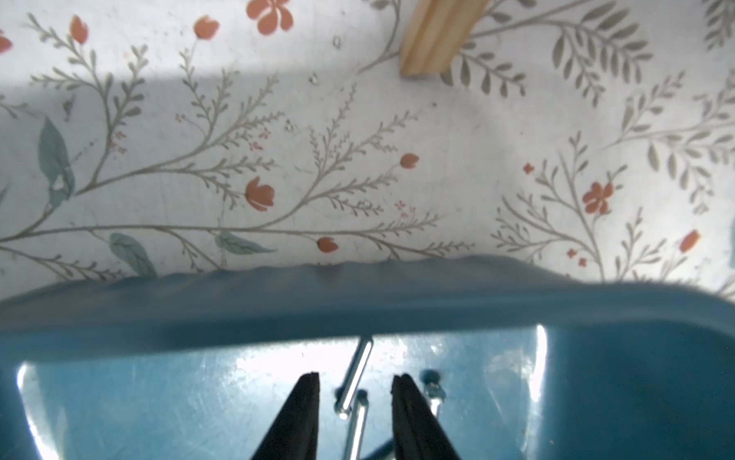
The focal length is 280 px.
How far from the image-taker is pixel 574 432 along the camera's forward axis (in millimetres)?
117

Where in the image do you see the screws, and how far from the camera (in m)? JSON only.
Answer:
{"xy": [362, 360], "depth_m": 0.119}

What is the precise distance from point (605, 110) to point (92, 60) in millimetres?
195

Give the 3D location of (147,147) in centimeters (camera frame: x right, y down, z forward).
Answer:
(-8.4, -2.9, 10.4)

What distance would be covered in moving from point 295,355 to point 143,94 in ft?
0.363

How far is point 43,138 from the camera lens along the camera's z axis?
100mm

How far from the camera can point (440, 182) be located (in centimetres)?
11.3

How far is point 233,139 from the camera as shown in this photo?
4.18 inches

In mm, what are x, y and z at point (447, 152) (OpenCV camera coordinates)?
(32, -29, 111)

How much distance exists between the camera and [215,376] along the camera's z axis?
0.375 feet

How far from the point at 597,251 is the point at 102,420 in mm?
220

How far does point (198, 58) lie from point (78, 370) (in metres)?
0.124

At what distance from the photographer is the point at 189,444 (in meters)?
0.119

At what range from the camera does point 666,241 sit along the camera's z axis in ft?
0.407

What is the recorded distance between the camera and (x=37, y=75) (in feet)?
0.316
